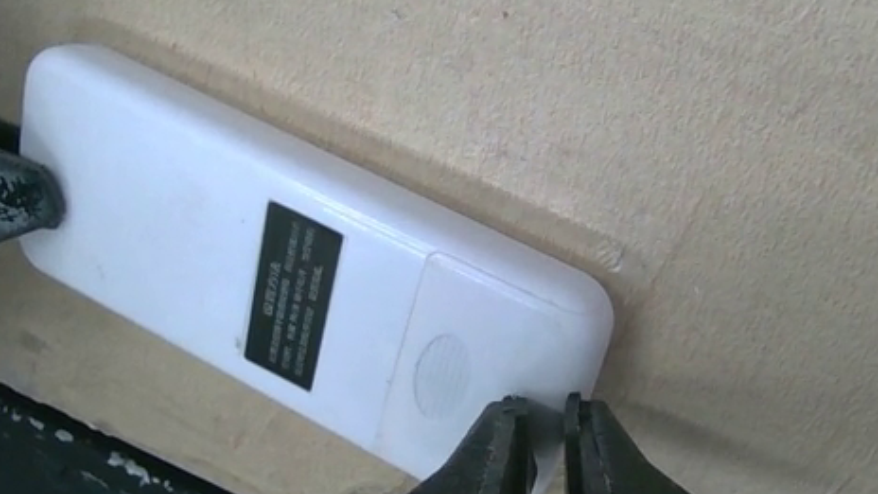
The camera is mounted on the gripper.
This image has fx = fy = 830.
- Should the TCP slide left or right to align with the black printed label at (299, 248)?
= left
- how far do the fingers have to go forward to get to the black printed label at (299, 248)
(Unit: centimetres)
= 2.8
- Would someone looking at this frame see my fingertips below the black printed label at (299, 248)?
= yes
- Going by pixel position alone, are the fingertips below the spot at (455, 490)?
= no
